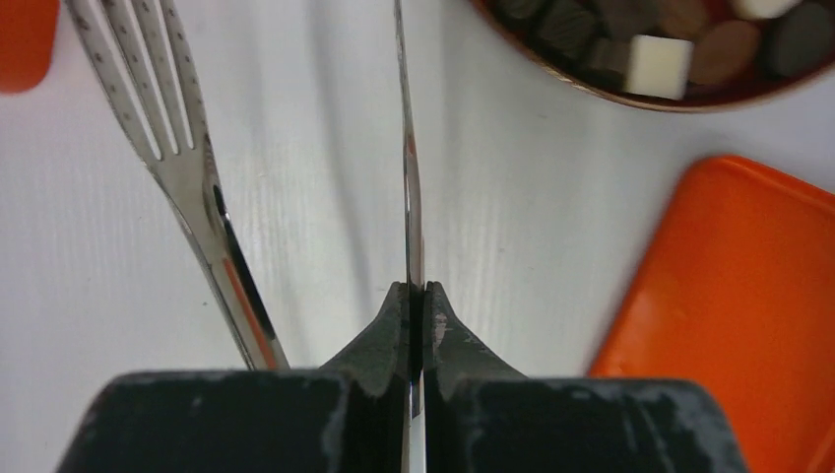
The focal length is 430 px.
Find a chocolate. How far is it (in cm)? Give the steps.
Position in the image: (729, 44)
Edges: (690, 81), (753, 26)
Apparent size = sqrt((753 - 690)^2 + (81 - 26)^2) = 84 px
Real size: about 3.8 cm
Distance from the camera = focal length * real size / apparent size = 430 * 3.8 / 84 = 19.5 cm
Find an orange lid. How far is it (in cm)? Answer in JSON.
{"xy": [726, 319], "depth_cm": 25.4}
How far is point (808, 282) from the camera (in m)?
0.256
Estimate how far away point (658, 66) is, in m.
0.204
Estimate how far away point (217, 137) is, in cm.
20.8
